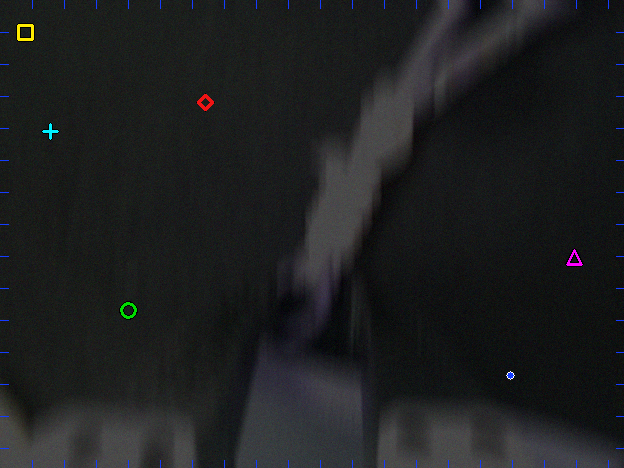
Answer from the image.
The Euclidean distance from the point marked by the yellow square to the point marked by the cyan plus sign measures 3.9 cm.
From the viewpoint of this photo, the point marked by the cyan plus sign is 15.4 cm away.
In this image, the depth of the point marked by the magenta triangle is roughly 13.8 cm.
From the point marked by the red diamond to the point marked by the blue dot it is 13.6 cm.
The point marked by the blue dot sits 14.0 cm from the camera.
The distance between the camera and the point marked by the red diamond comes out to 15.4 cm.
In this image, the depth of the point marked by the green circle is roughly 15.4 cm.
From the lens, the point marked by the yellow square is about 15.8 cm away.
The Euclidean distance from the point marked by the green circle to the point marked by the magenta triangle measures 14.9 cm.
